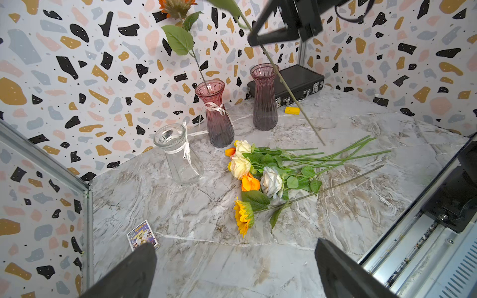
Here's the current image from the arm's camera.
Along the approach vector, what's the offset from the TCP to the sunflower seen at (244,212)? 0.240 m.
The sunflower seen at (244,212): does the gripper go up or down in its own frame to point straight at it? Down.
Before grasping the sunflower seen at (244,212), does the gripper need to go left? Nope.
